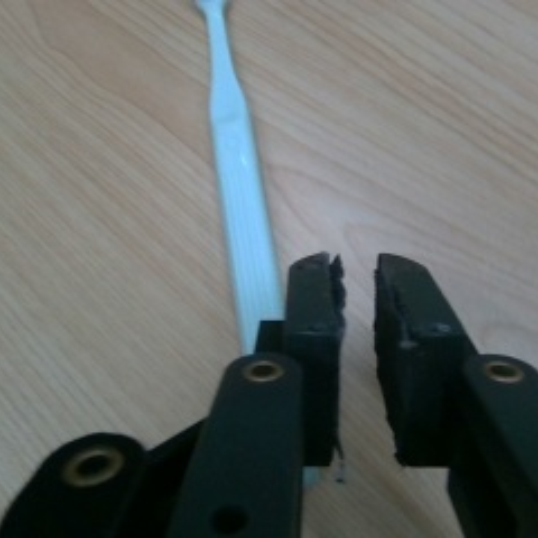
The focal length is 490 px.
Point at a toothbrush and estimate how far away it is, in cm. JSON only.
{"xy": [254, 274], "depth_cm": 13.1}
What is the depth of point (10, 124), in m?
0.161
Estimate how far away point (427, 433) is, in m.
0.077
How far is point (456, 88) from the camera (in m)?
0.153
